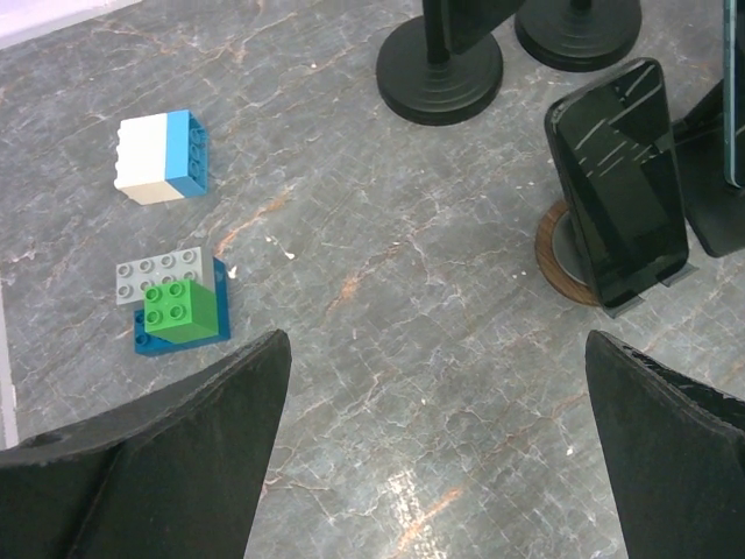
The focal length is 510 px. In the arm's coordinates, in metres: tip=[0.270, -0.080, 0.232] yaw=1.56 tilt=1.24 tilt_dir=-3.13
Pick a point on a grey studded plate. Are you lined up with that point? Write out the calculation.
Grey studded plate: pixel (158, 276)
Going straight down, the gripper lands at: (464, 416)
Gap right in the image ≈ -0.216 m
Gap up in the image ≈ 0.097 m
Image right, in the arm's axes = (cos(yaw), sin(yaw)) = (cos(1.56), sin(1.56)) = (0.011, 1.000)
Image up, in the arm's axes = (-sin(yaw), cos(yaw)) = (-1.000, 0.011)
Move = gap right × image right + gap up × image up = -0.216 × (0.011, 1.000) + 0.097 × (-1.000, 0.011) = (-0.099, -0.215) m
Goal = tip + move = (0.270, -0.080) + (-0.099, -0.215) = (0.171, -0.295) m
Length of the move = √((-0.099)² + (-0.215)²) = 0.237 m
Lined up (within 0.02 m)? 0.237 ≥ 0.02, so no
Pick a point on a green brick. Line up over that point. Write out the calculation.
Green brick: pixel (181, 310)
Going straight down, the gripper lands at: (464, 416)
Gap right in the image ≈ -0.185 m
Gap up in the image ≈ 0.066 m
Image right, in the arm's axes = (cos(yaw), sin(yaw)) = (cos(1.56), sin(1.56)) = (0.011, 1.000)
Image up, in the arm's axes = (-sin(yaw), cos(yaw)) = (-1.000, 0.011)
Move = gap right × image right + gap up × image up = -0.185 × (0.011, 1.000) + 0.066 × (-1.000, 0.011) = (-0.068, -0.184) m
Goal = tip + move = (0.270, -0.080) + (-0.068, -0.184) = (0.202, -0.264) m
Length of the move = √((-0.068)² + (-0.184)²) = 0.196 m
Lined up to begin with (within 0.02 m)? 0.196 ≥ 0.02, so no
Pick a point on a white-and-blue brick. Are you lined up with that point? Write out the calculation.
White-and-blue brick: pixel (158, 155)
Going straight down, the gripper lands at: (464, 416)
Gap right in the image ≈ -0.240 m
Gap up in the image ≈ 0.203 m
Image right, in the arm's axes = (cos(yaw), sin(yaw)) = (cos(1.56), sin(1.56)) = (0.011, 1.000)
Image up, in the arm's axes = (-sin(yaw), cos(yaw)) = (-1.000, 0.011)
Move = gap right × image right + gap up × image up = -0.240 × (0.011, 1.000) + 0.203 × (-1.000, 0.011) = (-0.206, -0.238) m
Goal = tip + move = (0.270, -0.080) + (-0.206, -0.238) = (0.064, -0.318) m
Length of the move = √((-0.206)² + (-0.238)²) = 0.315 m
Lined up (within 0.02 m)? 0.315 ≥ 0.02, so no
